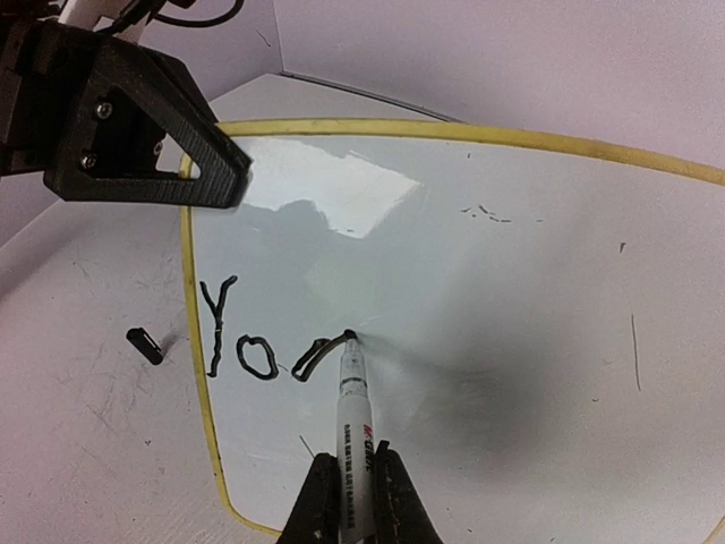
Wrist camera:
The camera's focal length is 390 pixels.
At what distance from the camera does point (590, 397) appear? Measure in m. 0.119 m
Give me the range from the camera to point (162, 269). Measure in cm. 35.5 cm
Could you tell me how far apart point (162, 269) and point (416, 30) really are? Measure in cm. 47.0 cm
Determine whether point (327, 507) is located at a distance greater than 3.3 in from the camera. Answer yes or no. No
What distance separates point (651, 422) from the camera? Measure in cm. 11.5 cm
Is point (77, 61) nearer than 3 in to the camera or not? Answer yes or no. No
